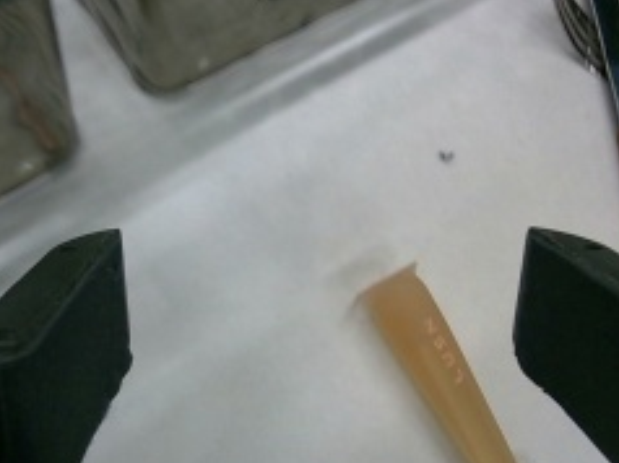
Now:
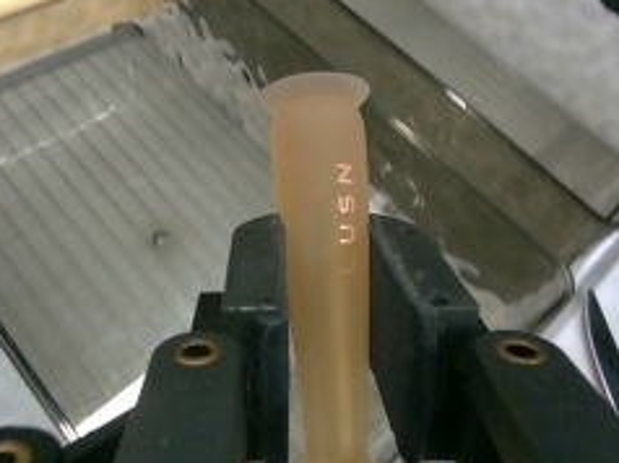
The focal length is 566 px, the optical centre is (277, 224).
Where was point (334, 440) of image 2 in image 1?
moved
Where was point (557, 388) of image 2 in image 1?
on the gripper
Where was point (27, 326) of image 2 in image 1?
out of view
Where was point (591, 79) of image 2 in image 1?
out of view
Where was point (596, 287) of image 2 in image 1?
out of view
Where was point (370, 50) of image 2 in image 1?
out of view
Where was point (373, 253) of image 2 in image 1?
on the gripper
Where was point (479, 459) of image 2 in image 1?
on the gripper
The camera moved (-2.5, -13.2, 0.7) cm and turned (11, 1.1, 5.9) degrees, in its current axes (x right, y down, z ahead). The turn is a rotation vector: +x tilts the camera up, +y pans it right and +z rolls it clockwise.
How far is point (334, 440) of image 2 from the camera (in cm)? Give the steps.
Match in image 1: it moved, so can't triangulate
Depth ≈ 8.4 cm
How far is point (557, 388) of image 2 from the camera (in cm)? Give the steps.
Match in image 1: it moves with the camera, so can't triangulate
Depth ≈ 6.3 cm
